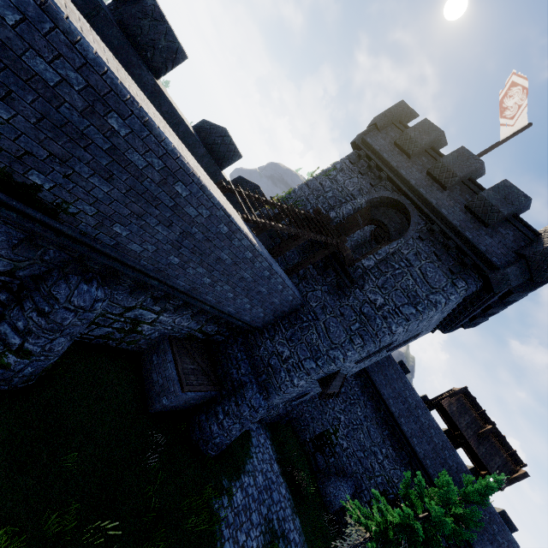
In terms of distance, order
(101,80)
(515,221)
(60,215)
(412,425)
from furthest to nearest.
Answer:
(412,425) > (515,221) > (60,215) > (101,80)

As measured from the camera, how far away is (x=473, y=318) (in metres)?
17.2

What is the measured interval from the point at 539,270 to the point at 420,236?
4341 mm

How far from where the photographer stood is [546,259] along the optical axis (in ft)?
34.0

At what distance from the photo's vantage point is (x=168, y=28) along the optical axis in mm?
6695

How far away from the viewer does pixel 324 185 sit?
51.8 feet

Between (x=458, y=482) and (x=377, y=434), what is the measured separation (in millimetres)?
5750

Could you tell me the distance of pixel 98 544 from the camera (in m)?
6.49

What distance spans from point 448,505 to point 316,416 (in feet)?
37.3

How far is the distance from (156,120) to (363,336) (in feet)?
36.1

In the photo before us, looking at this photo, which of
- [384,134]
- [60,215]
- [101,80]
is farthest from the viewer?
[384,134]

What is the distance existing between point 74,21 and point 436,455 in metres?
27.7

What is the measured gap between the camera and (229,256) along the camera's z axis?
780 cm

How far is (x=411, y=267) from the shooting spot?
41.1ft

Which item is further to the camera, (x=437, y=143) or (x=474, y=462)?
(x=474, y=462)

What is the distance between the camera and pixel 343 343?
12.3 meters

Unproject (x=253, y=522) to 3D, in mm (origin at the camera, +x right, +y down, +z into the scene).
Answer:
(-907, 10759, 11852)

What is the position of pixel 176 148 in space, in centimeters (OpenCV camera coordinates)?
(-168, -217, 475)

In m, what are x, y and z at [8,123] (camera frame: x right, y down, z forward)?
(-3.43, -1.94, 3.54)

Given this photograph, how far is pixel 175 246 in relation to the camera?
658cm

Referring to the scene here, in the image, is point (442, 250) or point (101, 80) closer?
point (101, 80)

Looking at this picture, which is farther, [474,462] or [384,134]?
[474,462]

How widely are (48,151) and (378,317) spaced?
12022mm
